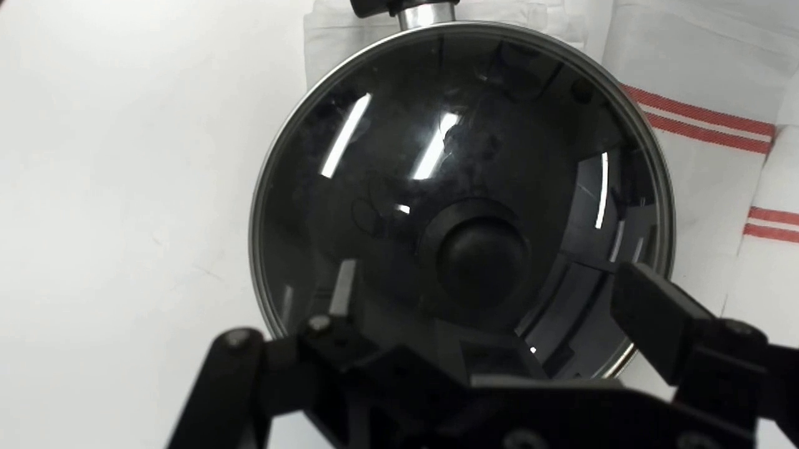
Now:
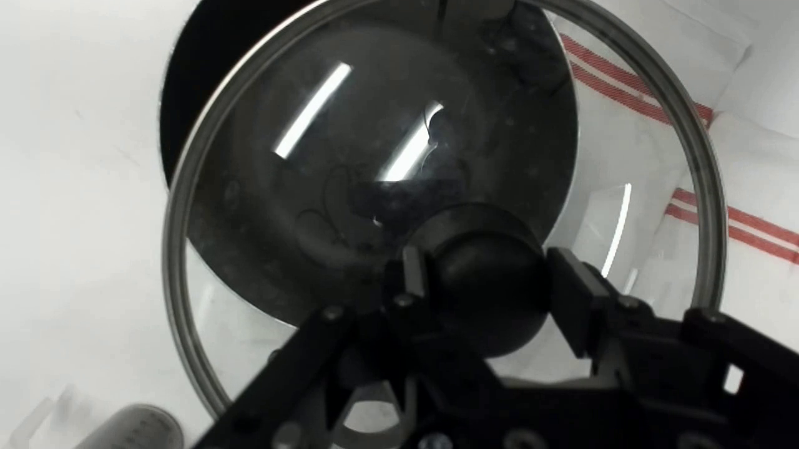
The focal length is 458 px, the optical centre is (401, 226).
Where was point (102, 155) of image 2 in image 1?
[188, 280]
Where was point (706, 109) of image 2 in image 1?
[769, 125]
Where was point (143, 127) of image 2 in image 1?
[222, 246]
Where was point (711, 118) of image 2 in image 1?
[774, 133]
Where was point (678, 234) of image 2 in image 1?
[759, 252]
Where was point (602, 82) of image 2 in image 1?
[659, 121]
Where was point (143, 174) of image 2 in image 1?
[229, 290]
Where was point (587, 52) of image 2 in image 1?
[640, 95]
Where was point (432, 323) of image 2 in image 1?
on the gripper
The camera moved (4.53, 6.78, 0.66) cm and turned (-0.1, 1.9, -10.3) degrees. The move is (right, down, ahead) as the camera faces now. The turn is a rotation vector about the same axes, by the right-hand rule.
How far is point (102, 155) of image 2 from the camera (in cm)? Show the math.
Match in image 1: (188, 280)
Lens distortion: small
Corrected for the turn = (188, 280) rotated by (0.1, -1.9, 10.3) degrees = (163, 239)
Parallax in y = 239 − 155 = 84 px
Pixels from centre = 239 − 226 = 13 px
Depth = (focal length × move down − pixels from centre × move ahead) / parallax = (458 × 6.78 − 13 × 0.66) / 84 = (3105.24 − 8.58) / 84 = 3096.66 / 84 = 36.9 cm
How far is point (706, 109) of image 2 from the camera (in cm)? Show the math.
Match in image 1: (769, 125)
Lens distortion: small
Corrected for the turn = (769, 125) rotated by (0.1, -1.9, 10.3) degrees = (757, 191)
Parallax in y = 191 − 109 = 82 px
Pixels from centre = 191 − 226 = -35 px
Depth = (focal length × move down − pixels from centre × move ahead) / parallax = (458 × 6.78 − (-35) × 0.66) / 82 = (3105.24 − (-23.1)) / 82 = 3128.34 / 82 = 38.2 cm
